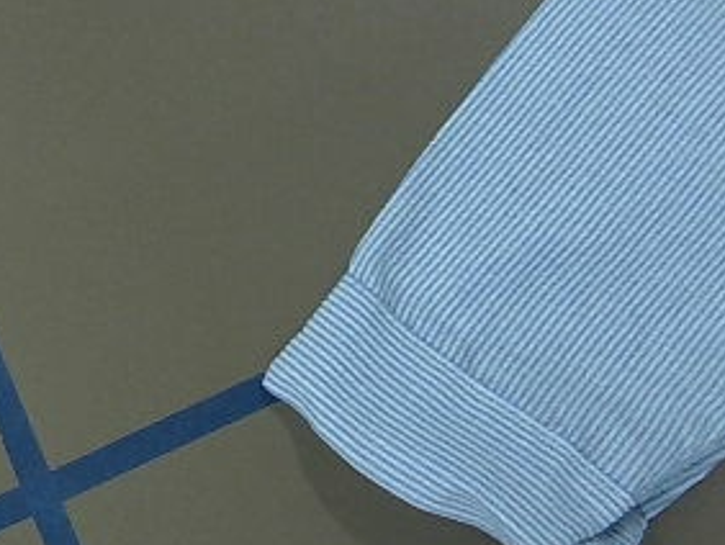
Estimate depth: the spot at column 402, row 80. Say it as you would aloud.
Thirty-nine centimetres.
What depth does the camera see the spot at column 592, row 368 at? Say it as you would aloud.
Thirty-eight centimetres.
Estimate depth: the spot at column 564, row 350. Say it as you would aloud.
Thirty-eight centimetres.
Determine whether the spot at column 19, row 533 is positioned at a distance of less than 90 centimetres from the camera. Return a boolean.
True
